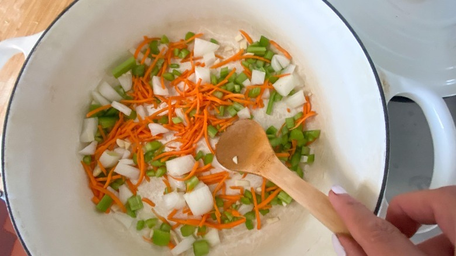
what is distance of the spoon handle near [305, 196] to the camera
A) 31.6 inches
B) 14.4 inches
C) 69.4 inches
B

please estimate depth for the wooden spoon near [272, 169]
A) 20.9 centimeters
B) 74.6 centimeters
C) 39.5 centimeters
C

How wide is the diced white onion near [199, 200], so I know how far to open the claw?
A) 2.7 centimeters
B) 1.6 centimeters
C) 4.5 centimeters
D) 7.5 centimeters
A

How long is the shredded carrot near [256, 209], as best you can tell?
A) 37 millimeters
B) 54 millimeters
A

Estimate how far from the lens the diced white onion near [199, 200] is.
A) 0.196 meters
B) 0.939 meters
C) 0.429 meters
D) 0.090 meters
C

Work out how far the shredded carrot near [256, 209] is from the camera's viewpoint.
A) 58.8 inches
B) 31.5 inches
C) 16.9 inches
C

